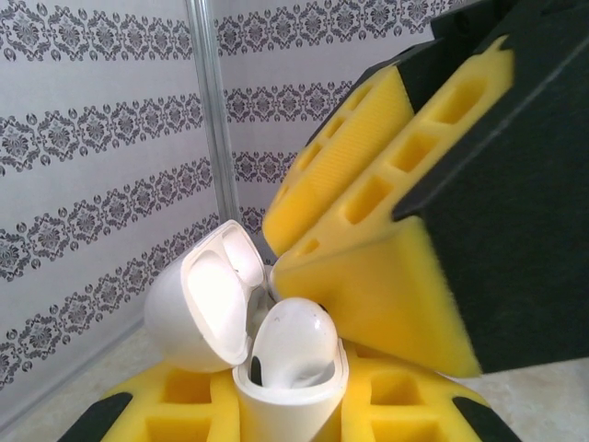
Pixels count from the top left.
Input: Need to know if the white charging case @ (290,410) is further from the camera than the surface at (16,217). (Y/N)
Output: N.
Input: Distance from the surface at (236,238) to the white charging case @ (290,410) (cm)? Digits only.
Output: 5.2
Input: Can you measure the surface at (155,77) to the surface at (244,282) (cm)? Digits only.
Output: 67.9
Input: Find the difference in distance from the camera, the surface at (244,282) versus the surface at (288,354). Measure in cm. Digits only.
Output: 2.6
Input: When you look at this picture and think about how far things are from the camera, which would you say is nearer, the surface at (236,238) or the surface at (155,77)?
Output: surface at (236,238)
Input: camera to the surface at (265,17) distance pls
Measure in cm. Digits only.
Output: 67.4
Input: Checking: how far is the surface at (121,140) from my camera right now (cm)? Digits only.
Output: 61.1
